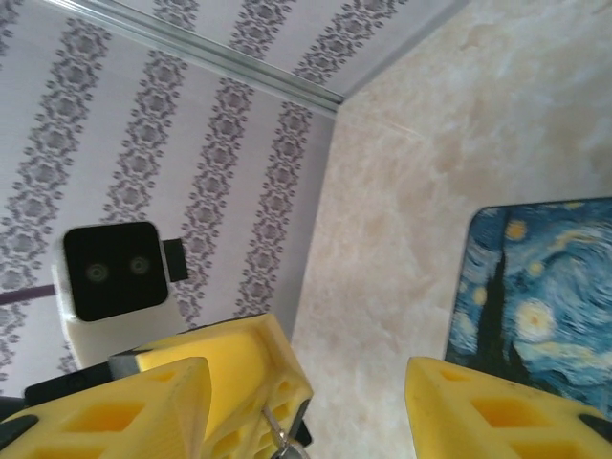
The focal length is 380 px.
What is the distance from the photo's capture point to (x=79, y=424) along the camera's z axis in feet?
0.217

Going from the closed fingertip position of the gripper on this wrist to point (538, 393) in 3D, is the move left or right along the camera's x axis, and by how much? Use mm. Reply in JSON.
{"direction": "right", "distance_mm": 44}

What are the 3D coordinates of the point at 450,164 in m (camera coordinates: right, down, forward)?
(0.159, -0.075, 0.411)

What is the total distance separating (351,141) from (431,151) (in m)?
0.243

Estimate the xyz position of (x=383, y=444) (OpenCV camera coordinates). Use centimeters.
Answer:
(8.4, 22.7, 40.2)

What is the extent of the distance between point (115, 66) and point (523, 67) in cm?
65.1

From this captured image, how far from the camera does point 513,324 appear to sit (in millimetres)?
215

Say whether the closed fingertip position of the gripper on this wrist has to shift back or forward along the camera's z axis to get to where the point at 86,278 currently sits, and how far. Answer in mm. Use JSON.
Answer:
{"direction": "forward", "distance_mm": 67}

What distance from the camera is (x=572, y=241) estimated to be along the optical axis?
0.640 ft

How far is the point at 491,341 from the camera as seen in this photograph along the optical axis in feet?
0.743

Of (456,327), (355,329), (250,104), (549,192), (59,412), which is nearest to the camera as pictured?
(59,412)

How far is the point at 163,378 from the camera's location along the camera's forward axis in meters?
0.080

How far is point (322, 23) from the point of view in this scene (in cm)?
60.1

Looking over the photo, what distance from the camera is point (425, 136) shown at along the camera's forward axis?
46.9 cm

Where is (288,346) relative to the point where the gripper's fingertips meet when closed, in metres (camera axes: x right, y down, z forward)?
(-0.007, 0.002, 0.031)

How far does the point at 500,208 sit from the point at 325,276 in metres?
0.413

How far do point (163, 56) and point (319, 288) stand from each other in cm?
51.9

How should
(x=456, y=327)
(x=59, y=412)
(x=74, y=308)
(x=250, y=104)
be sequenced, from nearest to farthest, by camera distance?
(x=59, y=412)
(x=74, y=308)
(x=456, y=327)
(x=250, y=104)

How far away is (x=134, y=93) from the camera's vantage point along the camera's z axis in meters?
0.680

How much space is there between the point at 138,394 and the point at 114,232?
11.8 centimetres

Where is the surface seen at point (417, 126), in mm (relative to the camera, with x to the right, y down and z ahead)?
(145, -140, 490)

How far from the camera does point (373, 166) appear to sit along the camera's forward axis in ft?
1.884

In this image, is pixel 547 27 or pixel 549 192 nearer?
pixel 549 192

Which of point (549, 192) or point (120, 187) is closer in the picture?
point (549, 192)

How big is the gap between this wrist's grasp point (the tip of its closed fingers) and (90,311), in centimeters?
11.3

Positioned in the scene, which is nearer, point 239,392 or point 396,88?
point 239,392

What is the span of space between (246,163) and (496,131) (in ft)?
1.632
